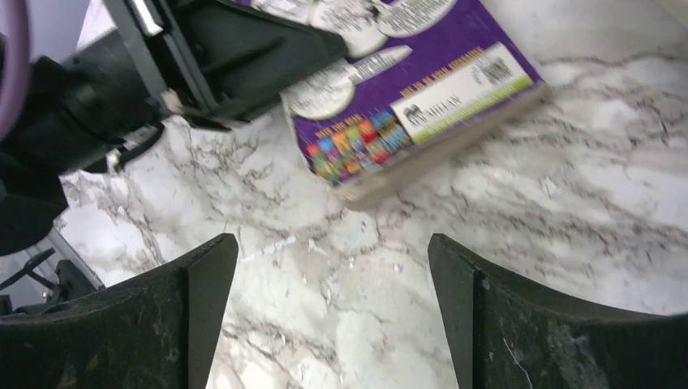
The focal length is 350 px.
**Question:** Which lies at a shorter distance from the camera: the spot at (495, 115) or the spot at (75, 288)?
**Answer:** spot at (495, 115)

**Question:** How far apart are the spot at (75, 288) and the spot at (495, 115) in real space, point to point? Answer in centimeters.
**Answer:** 49.4

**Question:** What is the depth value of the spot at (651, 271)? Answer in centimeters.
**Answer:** 16.6

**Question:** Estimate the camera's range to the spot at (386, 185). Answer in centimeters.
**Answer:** 20.6

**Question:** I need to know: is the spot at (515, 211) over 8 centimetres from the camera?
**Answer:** yep

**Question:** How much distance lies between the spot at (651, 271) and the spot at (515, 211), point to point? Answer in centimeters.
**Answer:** 6.5

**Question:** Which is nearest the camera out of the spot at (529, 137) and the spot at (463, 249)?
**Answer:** spot at (463, 249)

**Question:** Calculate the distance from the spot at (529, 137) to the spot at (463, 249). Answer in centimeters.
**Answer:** 11.1

